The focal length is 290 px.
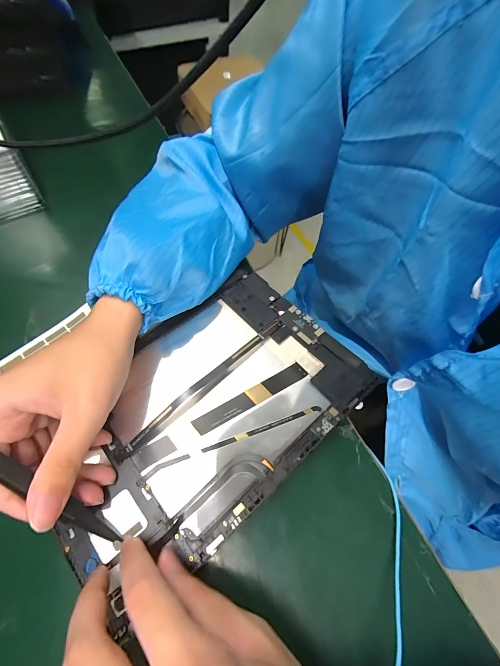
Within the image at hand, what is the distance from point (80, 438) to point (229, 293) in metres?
0.167

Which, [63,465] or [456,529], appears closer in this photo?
[63,465]

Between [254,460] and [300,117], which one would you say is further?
[300,117]

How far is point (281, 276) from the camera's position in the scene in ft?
4.029

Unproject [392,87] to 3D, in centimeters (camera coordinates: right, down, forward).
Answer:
(8.4, -14.8, 19.0)

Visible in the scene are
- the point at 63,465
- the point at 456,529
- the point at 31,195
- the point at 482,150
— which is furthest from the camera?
the point at 456,529

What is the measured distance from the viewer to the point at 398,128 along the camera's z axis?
20.3cm

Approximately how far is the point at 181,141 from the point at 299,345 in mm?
221

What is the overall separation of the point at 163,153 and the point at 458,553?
57.5cm

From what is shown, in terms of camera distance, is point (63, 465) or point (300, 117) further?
point (300, 117)

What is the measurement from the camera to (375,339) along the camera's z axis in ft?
0.946

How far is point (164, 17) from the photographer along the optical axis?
107.4 centimetres

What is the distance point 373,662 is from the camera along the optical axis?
0.160 meters

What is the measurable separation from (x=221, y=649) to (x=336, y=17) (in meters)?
0.337

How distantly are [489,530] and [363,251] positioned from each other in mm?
375

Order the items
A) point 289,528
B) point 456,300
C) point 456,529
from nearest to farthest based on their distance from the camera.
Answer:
point 289,528 → point 456,300 → point 456,529

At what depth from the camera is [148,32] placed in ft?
3.545

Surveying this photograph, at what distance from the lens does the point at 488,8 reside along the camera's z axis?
15.8 cm

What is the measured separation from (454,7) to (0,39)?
61.5 cm

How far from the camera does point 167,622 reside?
0.342ft

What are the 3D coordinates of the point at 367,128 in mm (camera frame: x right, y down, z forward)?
(77, -137, 209)

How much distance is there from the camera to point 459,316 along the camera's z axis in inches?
8.75

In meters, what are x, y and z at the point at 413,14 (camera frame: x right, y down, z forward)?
(0.084, -0.166, 0.167)
